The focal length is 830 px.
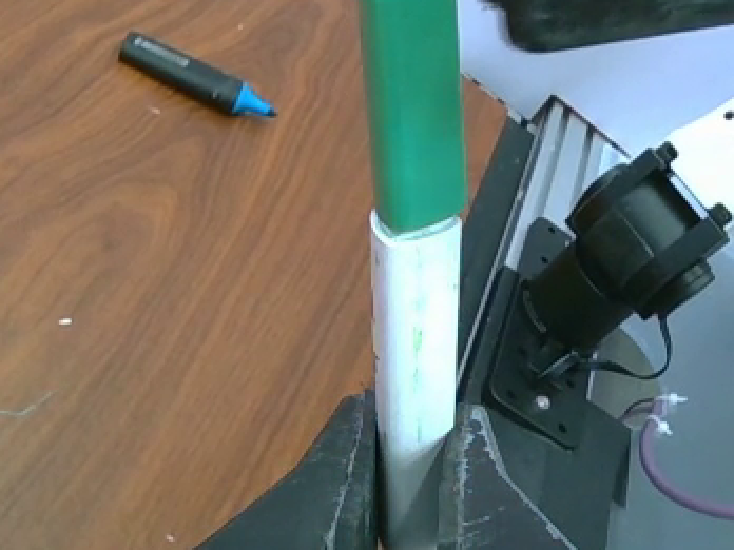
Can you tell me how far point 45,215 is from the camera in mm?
422

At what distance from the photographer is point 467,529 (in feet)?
0.281

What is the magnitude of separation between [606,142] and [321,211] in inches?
14.92

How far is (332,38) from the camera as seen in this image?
2.146 ft

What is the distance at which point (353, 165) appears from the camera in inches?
22.44

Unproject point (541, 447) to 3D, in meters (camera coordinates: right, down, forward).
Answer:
(0.105, 0.104, 0.486)

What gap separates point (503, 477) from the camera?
0.103 meters

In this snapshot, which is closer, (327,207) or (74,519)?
(74,519)

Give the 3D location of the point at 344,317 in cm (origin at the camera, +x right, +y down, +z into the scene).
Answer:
(-1.2, 2.4, 48.1)

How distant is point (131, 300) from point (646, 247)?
0.278m

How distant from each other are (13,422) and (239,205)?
0.186 metres

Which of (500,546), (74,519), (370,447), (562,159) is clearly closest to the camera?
(500,546)

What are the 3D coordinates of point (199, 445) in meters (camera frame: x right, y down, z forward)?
(-0.076, 0.078, 0.387)

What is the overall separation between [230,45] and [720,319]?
18.07 inches

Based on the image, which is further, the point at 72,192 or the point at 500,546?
the point at 72,192

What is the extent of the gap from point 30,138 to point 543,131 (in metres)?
0.452

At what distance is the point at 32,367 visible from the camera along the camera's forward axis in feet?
1.217

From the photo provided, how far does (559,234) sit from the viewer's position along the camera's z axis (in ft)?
2.059

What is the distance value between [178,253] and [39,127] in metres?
0.099

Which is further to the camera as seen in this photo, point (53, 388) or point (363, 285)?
point (363, 285)

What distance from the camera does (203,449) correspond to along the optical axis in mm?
387

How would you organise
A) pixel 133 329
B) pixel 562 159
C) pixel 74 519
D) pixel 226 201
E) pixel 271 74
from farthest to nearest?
1. pixel 562 159
2. pixel 271 74
3. pixel 226 201
4. pixel 133 329
5. pixel 74 519

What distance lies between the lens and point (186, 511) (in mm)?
365
